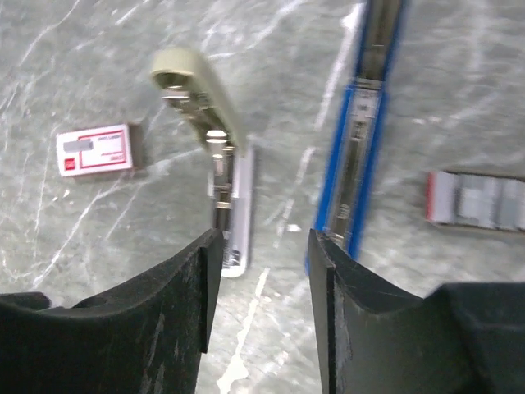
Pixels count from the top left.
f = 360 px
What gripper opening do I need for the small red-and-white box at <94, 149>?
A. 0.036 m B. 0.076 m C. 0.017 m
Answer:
A
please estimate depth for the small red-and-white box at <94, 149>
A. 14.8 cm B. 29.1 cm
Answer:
B
